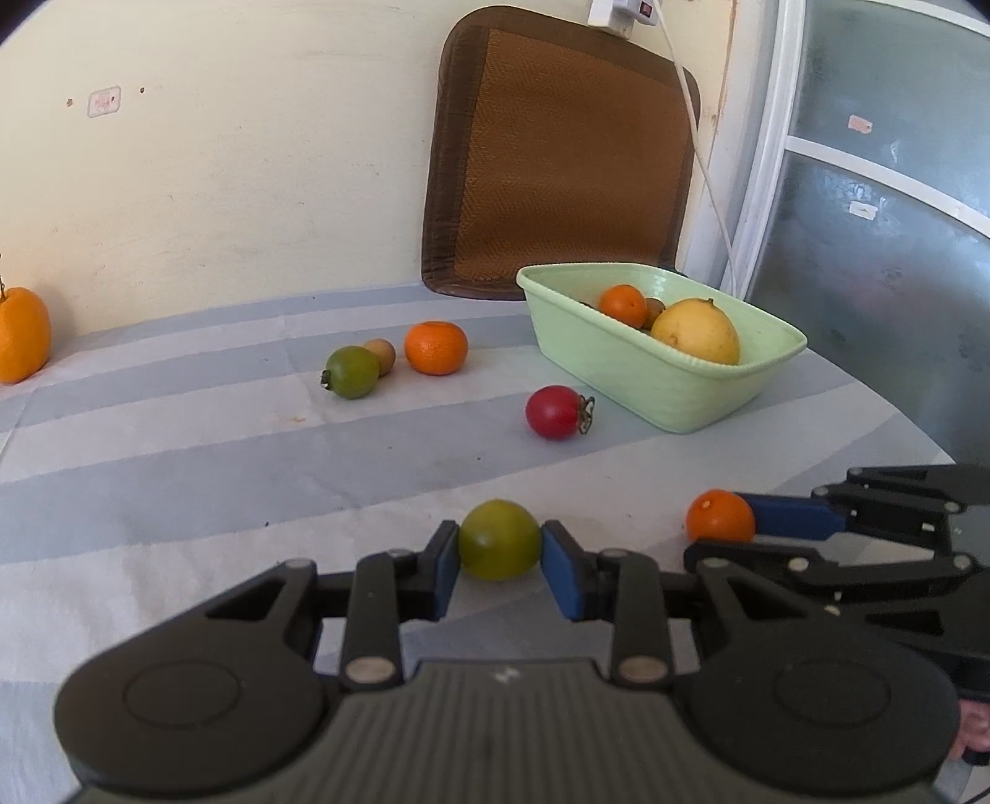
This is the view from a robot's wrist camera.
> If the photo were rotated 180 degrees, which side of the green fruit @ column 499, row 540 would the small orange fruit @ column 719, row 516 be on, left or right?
left
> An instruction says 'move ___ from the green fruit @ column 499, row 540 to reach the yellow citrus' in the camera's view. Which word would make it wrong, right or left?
left
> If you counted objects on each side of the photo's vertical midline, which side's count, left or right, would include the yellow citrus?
right
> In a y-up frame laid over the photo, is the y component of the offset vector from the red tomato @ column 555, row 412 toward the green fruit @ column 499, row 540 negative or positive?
negative
